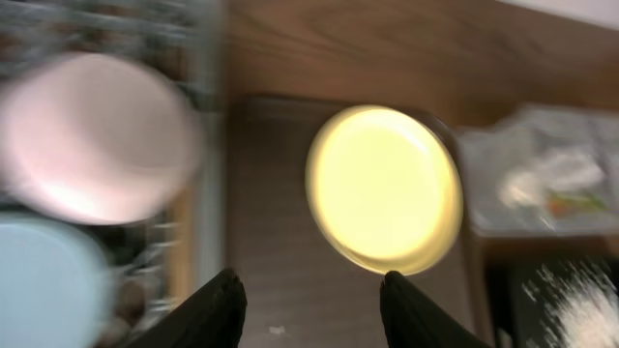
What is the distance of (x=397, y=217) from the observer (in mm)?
362

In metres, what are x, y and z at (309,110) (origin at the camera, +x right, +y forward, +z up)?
(-0.002, 0.357, 0.073)

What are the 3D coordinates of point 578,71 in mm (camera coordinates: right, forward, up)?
(490, 571, 190)

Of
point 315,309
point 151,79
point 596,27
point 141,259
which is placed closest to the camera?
point 151,79

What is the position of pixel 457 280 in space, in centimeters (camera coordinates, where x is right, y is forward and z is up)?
(17.4, 37.3, -12.7)

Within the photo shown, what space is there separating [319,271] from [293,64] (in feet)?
0.769

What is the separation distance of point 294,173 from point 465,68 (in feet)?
1.060

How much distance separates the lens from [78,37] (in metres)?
0.279

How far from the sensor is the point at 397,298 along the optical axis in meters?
0.080

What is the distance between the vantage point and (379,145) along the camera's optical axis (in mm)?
374

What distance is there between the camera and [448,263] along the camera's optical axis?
0.374 meters

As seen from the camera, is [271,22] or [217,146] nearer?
[217,146]

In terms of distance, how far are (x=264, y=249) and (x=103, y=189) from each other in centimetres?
15.6

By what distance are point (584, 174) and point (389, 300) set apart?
53.4 cm

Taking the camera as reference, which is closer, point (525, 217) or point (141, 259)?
point (141, 259)

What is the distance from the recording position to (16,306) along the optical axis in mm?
161

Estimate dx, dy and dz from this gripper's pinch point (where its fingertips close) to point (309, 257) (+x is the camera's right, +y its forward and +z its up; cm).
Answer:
(-0.2, 22.4, -5.1)

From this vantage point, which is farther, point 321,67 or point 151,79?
point 321,67

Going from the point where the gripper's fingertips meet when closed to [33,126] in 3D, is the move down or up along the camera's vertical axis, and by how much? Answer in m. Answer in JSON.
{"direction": "up", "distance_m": 0.060}

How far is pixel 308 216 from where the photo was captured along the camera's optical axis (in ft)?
1.079

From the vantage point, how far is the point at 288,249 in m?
0.314

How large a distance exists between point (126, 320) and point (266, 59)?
0.947ft

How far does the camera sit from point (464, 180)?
0.404 meters

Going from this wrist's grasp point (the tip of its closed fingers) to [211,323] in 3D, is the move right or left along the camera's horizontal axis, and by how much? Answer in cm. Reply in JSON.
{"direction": "left", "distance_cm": 2.2}

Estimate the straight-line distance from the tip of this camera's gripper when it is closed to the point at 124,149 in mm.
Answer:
157

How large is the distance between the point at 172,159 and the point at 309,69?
0.217 m

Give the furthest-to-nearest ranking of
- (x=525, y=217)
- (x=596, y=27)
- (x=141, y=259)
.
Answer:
(x=596, y=27) → (x=525, y=217) → (x=141, y=259)
